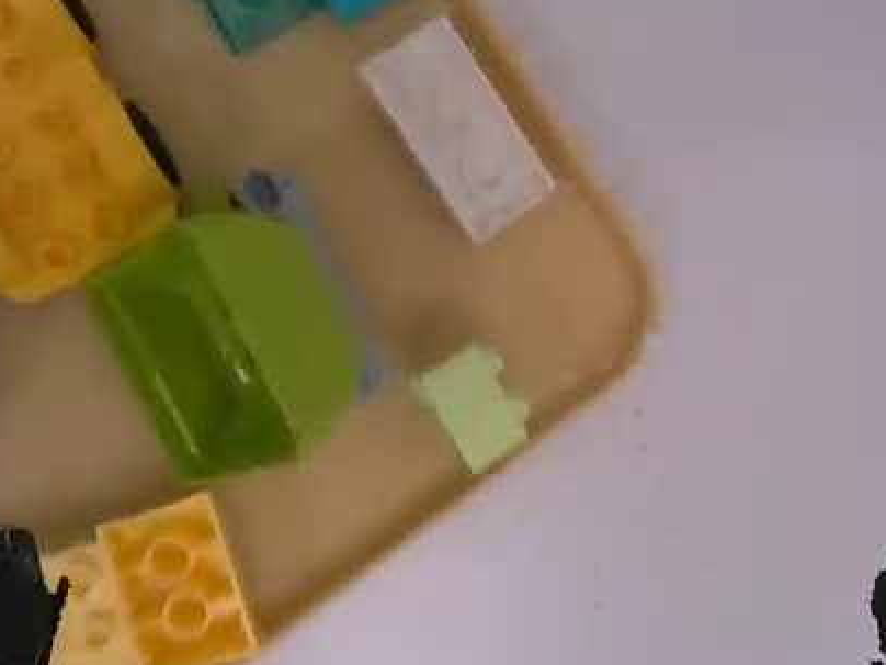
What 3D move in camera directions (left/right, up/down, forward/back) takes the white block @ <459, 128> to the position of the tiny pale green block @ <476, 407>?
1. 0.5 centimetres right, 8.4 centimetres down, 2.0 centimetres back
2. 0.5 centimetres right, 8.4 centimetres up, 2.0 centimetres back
1

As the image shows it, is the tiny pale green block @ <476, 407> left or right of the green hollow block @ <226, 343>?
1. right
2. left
1

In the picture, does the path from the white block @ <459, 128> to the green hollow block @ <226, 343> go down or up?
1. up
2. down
2

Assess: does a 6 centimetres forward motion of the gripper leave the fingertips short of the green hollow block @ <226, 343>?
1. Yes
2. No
1

